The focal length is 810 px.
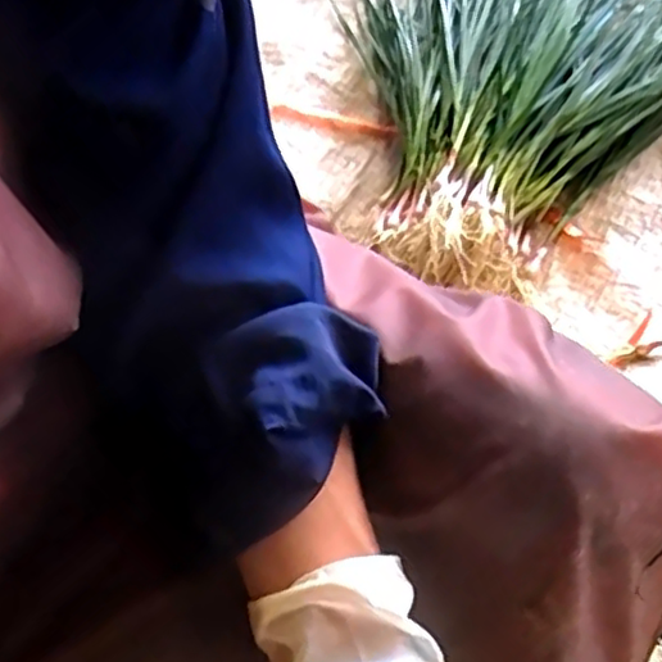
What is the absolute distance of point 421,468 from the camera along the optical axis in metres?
0.34

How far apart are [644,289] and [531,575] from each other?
1.890 feet

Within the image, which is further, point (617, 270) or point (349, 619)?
point (617, 270)

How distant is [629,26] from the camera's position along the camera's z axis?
35.71 inches

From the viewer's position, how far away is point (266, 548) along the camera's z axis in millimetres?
328

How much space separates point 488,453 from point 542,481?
0.081 feet

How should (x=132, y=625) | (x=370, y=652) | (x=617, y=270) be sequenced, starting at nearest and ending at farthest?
(x=370, y=652) → (x=132, y=625) → (x=617, y=270)

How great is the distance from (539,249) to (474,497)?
56.0 cm

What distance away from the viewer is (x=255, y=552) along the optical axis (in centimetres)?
33.4

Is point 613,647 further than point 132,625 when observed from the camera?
No

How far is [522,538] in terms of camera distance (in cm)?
31.2

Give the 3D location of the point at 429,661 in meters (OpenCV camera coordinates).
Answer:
(0.039, 0.132, 0.311)

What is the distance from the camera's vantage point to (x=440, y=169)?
0.82 meters

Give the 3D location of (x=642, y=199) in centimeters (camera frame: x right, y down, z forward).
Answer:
(33.8, -14.1, 86.5)

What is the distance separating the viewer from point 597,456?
0.31 meters

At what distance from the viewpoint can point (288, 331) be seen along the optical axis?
0.32 meters

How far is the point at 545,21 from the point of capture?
0.86 meters

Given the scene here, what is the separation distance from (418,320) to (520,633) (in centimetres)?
13.9

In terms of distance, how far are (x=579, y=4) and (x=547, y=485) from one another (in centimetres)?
66.5

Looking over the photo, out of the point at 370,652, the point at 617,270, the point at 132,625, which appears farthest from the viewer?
the point at 617,270

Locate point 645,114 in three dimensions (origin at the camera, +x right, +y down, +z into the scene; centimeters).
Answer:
(34.3, -23.3, 87.3)

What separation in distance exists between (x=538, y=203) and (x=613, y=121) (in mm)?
125
